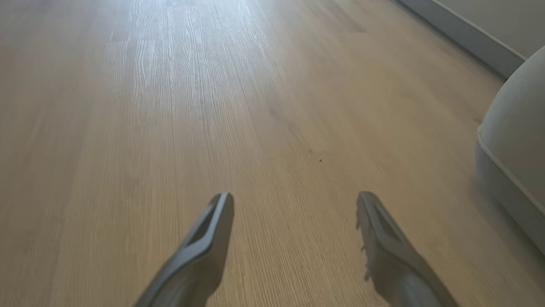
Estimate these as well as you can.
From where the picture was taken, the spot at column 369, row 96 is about 85.5 cm away.
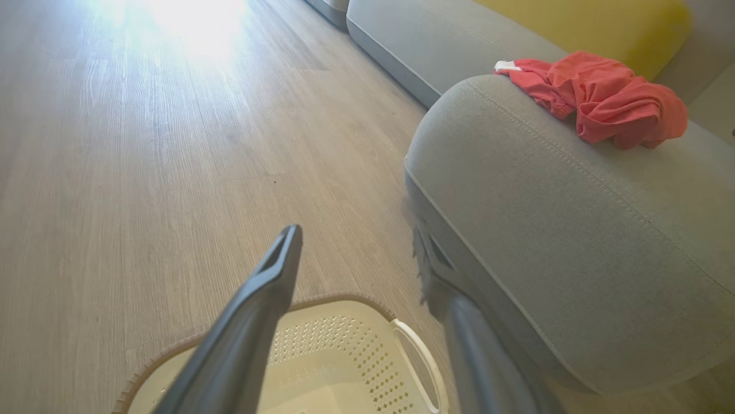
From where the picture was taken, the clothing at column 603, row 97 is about 37.6 cm away.
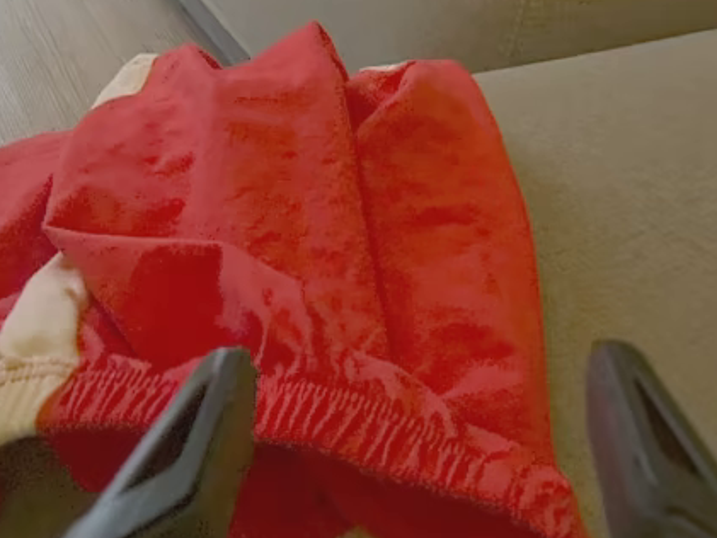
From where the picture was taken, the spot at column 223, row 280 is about 19.3 cm away.
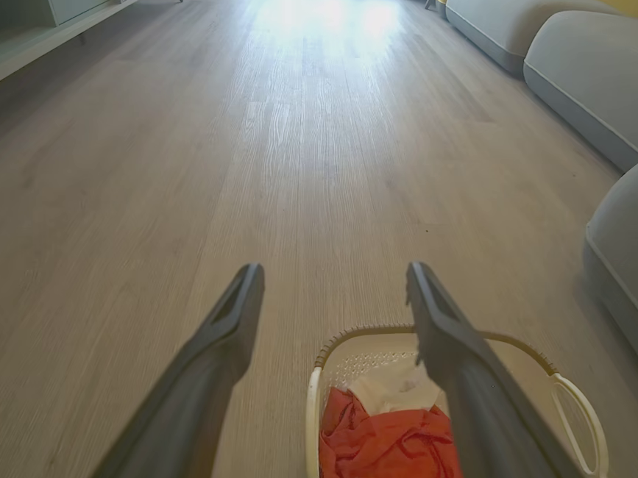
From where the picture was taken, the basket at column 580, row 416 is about 36.6 cm away.
